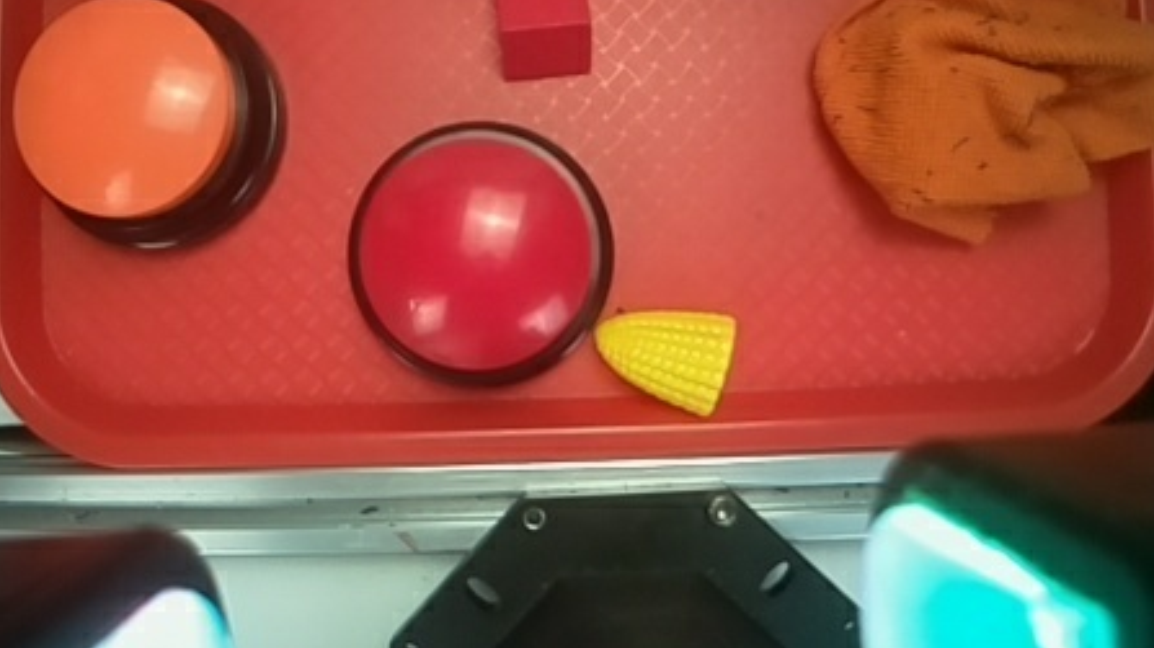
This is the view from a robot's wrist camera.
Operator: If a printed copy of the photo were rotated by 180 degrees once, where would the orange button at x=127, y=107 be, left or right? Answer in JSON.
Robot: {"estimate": "right"}
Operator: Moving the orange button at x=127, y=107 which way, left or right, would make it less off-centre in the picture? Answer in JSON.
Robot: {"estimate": "right"}
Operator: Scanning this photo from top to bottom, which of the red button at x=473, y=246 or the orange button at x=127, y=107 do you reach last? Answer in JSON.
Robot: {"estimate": "the red button"}
